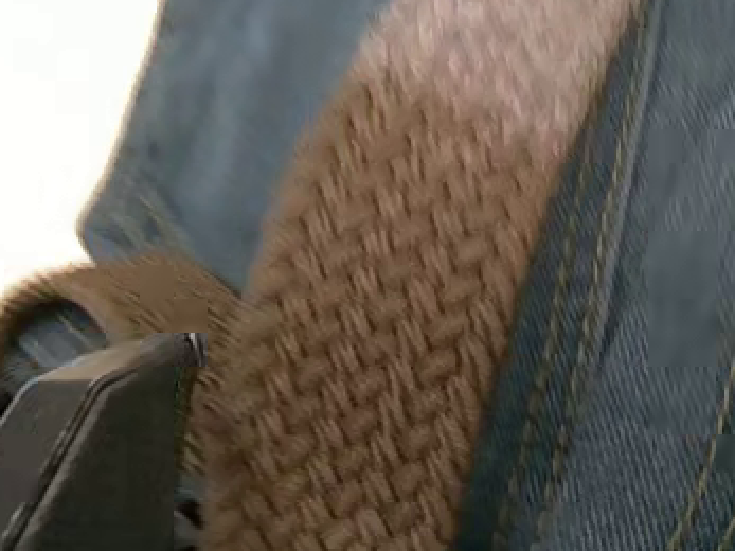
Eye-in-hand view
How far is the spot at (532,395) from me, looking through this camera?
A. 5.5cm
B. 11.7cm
B
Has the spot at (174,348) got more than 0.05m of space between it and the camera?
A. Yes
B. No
A
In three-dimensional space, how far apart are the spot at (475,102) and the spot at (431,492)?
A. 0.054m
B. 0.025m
A
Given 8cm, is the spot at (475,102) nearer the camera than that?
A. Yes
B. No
B
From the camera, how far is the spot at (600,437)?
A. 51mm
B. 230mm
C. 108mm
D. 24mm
C
